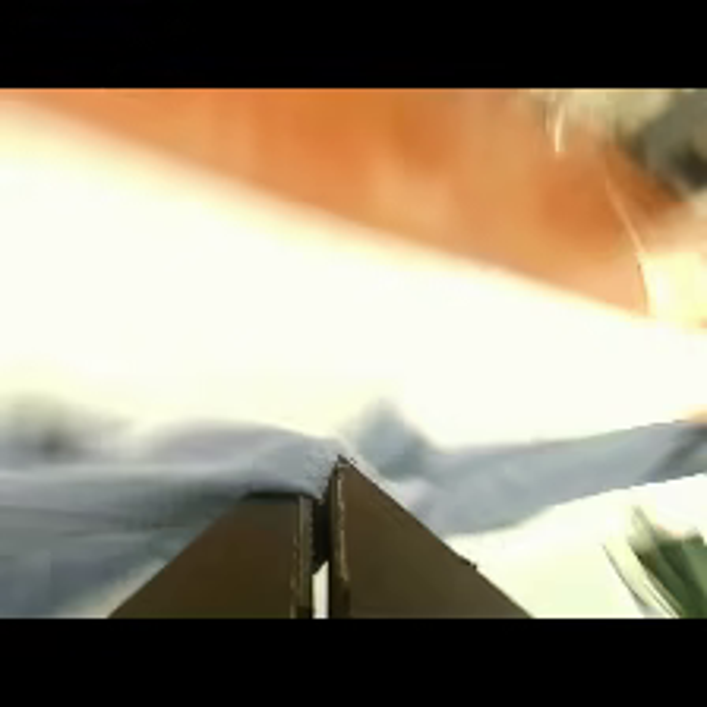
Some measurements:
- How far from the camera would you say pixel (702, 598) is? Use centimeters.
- approx. 100.9 centimeters
